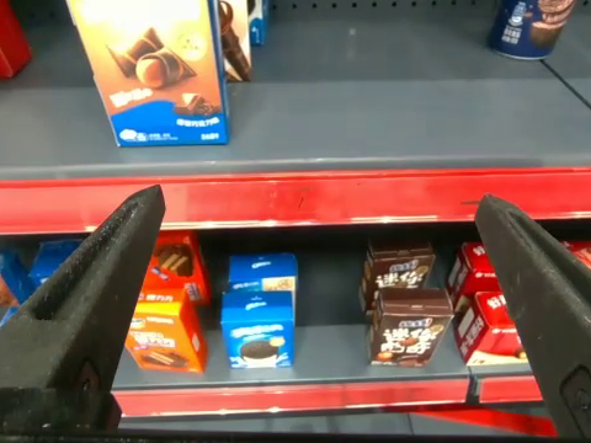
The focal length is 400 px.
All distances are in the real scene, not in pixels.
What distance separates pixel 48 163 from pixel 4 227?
5.9 centimetres

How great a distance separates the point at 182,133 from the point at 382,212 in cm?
15.4

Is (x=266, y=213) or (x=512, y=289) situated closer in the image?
(x=512, y=289)

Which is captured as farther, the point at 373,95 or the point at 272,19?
the point at 272,19

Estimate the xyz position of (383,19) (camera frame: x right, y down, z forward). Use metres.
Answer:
(0.105, -0.240, 0.481)

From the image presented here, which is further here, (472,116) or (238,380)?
(238,380)

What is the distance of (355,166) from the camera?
0.923 ft

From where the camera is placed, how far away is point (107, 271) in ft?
0.282

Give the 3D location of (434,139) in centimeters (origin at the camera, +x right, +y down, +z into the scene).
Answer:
(10.3, -6.1, 30.2)

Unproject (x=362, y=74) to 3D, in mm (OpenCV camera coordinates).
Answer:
(63, -137, 376)

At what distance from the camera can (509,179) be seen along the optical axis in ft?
0.945

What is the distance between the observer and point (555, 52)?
0.413 meters

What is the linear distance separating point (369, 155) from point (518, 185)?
0.110 meters

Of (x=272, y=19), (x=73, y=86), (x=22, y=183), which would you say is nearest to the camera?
(x=22, y=183)

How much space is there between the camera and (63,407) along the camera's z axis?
0.209 feet

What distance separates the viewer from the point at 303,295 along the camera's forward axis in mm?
642

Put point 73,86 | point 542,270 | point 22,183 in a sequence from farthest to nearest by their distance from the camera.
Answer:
point 73,86 → point 22,183 → point 542,270

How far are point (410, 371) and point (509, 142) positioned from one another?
374mm

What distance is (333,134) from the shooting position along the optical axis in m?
0.303

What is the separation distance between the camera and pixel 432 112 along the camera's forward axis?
33.0 centimetres

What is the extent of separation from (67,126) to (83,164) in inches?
2.33

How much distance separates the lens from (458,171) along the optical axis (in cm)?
28.6

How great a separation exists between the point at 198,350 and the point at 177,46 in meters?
0.400
